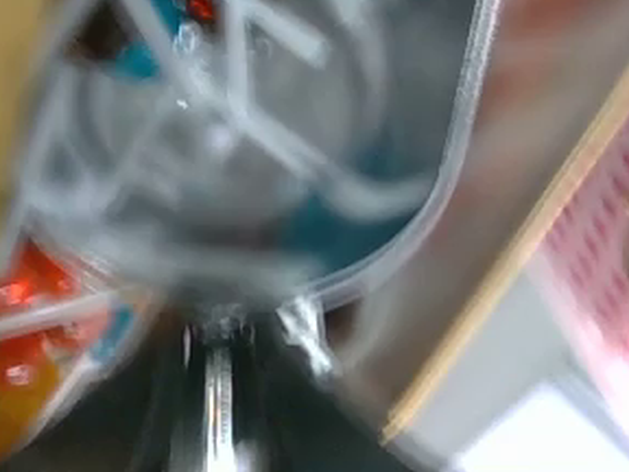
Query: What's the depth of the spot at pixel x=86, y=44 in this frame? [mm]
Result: 109 mm
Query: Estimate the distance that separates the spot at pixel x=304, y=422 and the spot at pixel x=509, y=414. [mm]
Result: 673 mm
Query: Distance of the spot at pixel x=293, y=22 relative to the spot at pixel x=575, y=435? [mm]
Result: 680 mm
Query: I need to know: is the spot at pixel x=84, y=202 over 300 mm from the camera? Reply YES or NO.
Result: NO
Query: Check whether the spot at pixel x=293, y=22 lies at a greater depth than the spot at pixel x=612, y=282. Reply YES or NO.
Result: NO
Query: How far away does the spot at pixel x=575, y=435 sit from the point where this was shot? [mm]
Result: 733 mm
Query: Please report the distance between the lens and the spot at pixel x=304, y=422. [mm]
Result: 88 mm
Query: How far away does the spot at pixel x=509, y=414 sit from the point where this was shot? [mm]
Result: 730 mm
